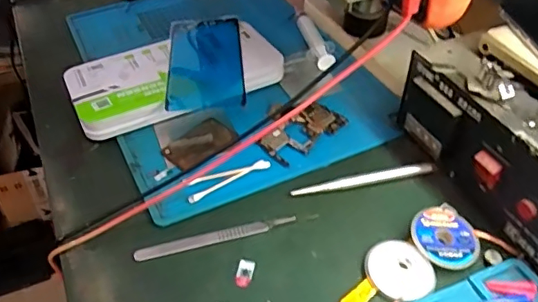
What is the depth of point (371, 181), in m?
0.41
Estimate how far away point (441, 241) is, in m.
0.36
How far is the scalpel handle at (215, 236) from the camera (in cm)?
38.4
